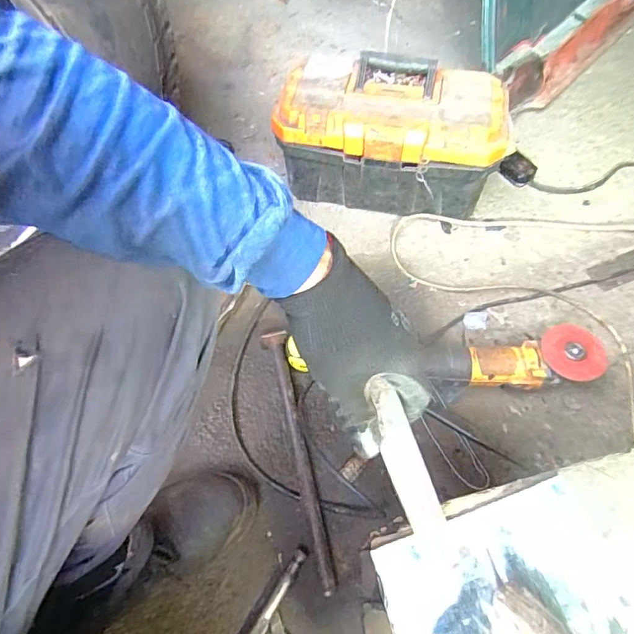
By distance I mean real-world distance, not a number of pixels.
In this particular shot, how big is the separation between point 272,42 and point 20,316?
1.210 m

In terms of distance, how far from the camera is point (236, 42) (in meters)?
1.332

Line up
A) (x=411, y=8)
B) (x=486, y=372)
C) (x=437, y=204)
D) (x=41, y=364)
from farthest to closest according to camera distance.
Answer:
1. (x=411, y=8)
2. (x=437, y=204)
3. (x=486, y=372)
4. (x=41, y=364)

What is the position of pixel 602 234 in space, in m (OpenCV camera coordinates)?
(0.541, -0.157, 0.887)

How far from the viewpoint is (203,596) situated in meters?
0.604

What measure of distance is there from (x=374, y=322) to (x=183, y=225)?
14.2cm

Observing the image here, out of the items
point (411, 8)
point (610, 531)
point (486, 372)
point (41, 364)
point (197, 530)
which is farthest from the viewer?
point (411, 8)

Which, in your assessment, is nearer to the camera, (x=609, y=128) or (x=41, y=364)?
(x=41, y=364)

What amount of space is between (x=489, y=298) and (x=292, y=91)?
0.497 meters

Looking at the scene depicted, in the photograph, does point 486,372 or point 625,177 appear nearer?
point 486,372

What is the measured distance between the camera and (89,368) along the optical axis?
0.305 m

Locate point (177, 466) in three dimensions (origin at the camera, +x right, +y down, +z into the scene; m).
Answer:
(-0.203, 0.218, 0.690)

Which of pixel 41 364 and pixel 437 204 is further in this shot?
pixel 437 204

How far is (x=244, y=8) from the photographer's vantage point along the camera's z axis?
1.382m

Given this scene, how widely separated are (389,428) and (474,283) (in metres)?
0.531

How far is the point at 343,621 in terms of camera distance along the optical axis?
0.586m

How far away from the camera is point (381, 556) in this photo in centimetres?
35.9

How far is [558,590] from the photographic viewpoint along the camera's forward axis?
34.0 cm

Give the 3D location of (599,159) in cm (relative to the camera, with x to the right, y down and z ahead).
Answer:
(59.7, -33.3, 99.3)

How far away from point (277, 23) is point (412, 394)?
135.8cm

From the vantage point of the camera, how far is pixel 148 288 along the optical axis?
313 millimetres

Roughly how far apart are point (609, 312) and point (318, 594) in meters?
0.647

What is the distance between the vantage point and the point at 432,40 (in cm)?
129.0
